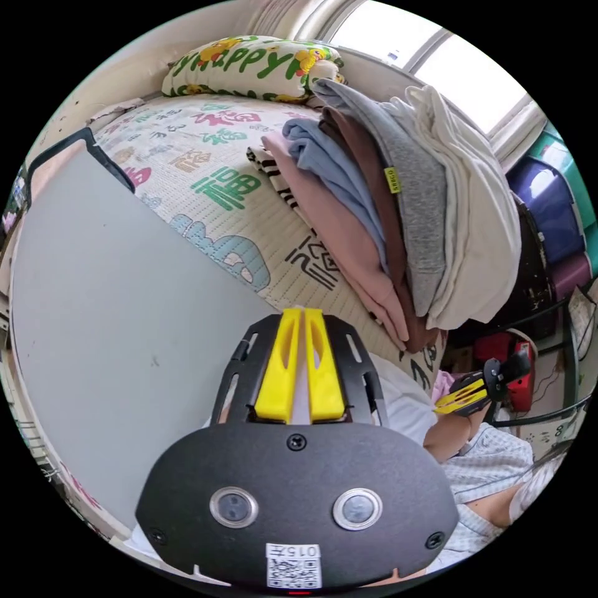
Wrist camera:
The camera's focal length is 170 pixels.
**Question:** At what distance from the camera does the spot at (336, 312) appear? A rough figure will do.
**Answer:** Along the camera's viewing axis, the spot at (336, 312) is 217 millimetres out.

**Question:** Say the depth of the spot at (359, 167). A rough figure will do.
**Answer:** The spot at (359, 167) sits 167 millimetres from the camera.

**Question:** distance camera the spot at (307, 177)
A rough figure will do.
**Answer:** The distance between the camera and the spot at (307, 177) comes out to 216 millimetres.

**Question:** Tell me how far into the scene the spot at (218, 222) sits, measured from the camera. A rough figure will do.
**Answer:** The depth at the spot at (218, 222) is 207 millimetres.

